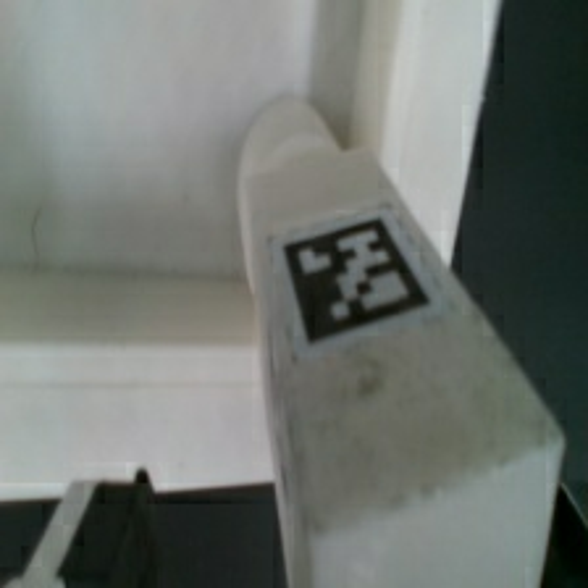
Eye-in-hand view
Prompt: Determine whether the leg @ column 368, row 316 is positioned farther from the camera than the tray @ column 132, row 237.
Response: no

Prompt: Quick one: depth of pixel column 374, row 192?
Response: 0.09 meters

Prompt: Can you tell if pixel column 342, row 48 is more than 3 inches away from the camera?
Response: yes

